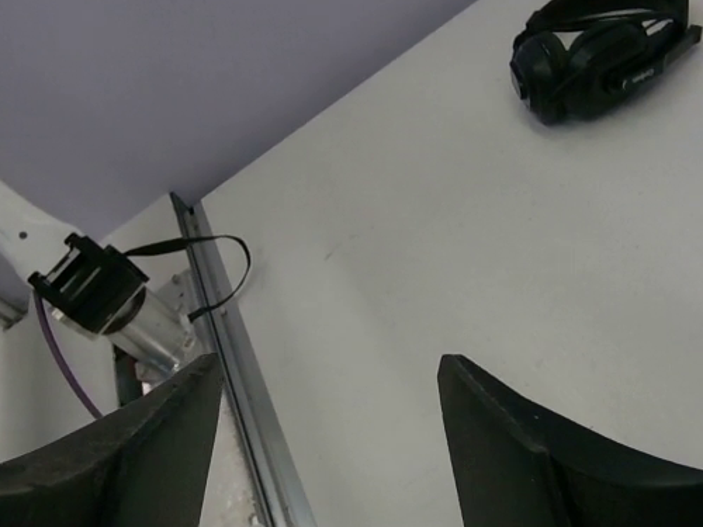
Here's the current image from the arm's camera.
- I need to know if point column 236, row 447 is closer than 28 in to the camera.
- yep
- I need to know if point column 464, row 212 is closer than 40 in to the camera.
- yep
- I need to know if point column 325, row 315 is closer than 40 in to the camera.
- yep
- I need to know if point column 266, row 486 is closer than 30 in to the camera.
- yep
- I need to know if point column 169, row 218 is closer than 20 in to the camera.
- nope
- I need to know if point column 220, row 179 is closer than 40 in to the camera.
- yep
